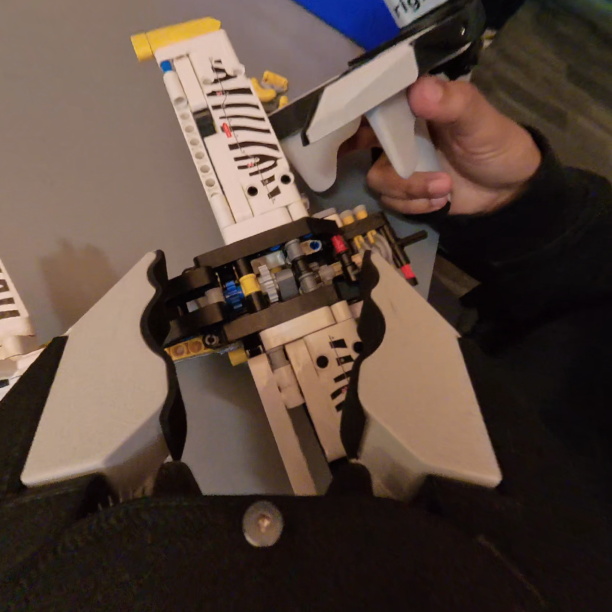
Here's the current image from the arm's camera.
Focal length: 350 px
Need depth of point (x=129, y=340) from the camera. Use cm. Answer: About 8.4 centimeters from the camera.
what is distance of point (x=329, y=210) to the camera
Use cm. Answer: The depth is 17.9 centimeters.
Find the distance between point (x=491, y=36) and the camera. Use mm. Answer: Close to 1873 millimeters.
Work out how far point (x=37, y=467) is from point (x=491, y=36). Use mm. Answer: Roughly 2539 millimeters in a straight line.
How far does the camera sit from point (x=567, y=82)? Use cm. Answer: Point (x=567, y=82) sits about 217.3 centimeters away.
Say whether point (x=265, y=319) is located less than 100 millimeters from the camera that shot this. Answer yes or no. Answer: No.
